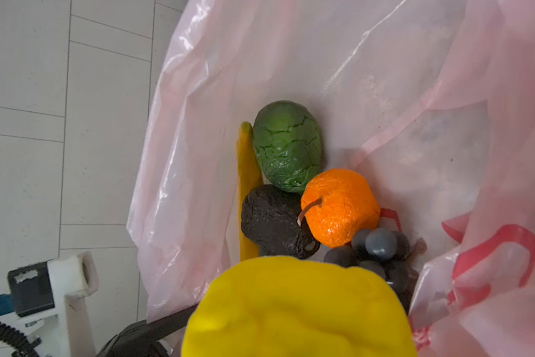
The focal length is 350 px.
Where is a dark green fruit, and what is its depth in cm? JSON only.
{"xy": [287, 141], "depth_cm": 27.4}
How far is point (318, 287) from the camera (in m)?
0.079
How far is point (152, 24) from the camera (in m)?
0.642
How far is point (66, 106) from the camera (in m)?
0.576
